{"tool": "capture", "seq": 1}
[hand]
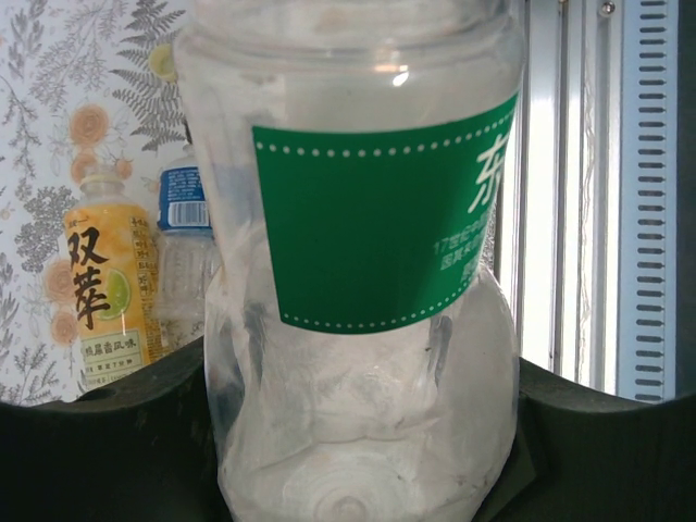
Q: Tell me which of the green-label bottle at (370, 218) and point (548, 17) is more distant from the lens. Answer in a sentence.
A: Point (548, 17) sits farther back.
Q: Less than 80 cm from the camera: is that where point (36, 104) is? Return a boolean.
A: true
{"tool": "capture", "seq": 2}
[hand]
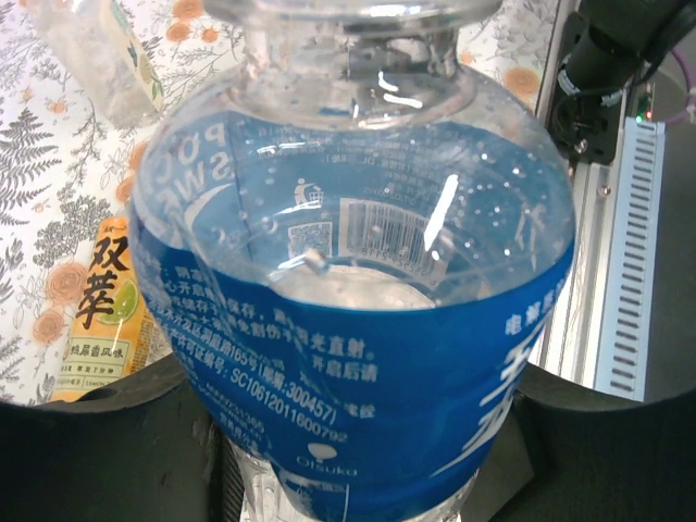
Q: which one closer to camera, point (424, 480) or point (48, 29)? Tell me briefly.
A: Should be point (424, 480).
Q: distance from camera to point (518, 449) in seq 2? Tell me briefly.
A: Depth: 7.4 cm.
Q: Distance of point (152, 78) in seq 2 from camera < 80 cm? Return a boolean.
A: true
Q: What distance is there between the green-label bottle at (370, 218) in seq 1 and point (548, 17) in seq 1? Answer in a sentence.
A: The distance is about 38.1 cm.
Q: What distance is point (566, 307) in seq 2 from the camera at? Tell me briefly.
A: Around 37.7 cm.
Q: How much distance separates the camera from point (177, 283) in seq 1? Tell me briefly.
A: 37.3 cm or so.
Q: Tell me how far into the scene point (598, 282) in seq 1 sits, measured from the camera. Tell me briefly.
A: About 32.7 cm.
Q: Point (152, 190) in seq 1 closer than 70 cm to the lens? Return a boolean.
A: true
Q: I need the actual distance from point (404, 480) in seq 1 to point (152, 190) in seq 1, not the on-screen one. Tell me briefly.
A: Just about 37.1 cm.
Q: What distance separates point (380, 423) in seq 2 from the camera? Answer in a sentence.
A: I'd estimate 6.0 cm.
